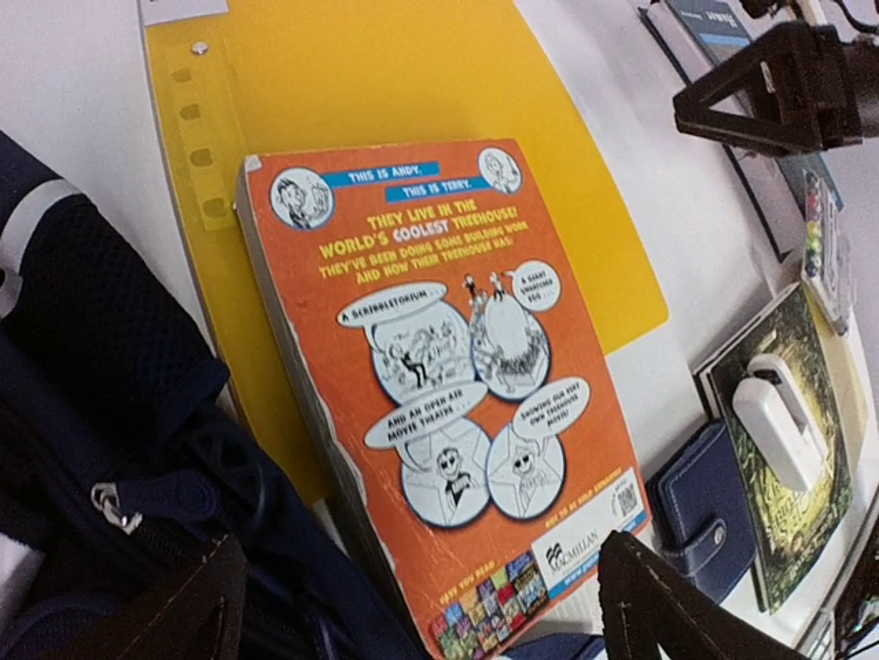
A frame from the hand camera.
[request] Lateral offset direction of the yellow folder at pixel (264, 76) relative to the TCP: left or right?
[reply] In the photo, the yellow folder at pixel (264, 76) is found to the left of the gripper.
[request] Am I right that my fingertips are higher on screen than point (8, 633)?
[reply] Yep.
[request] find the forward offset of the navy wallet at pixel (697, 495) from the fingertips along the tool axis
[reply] The forward distance from the fingertips along the tool axis to the navy wallet at pixel (697, 495) is 9.3 cm.
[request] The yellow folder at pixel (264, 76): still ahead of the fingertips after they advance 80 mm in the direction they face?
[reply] Yep.
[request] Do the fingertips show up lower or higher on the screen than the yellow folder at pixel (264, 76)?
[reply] The fingertips are lower in the shot.
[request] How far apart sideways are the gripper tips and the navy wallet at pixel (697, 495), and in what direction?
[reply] The side offset from the fingertips to the navy wallet at pixel (697, 495) works out to 14.8 cm right.
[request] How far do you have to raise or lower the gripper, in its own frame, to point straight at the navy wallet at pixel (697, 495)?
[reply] The TCP, moving up or down in the tool frame to center on the navy wallet at pixel (697, 495), needs to go 9.3 cm down.
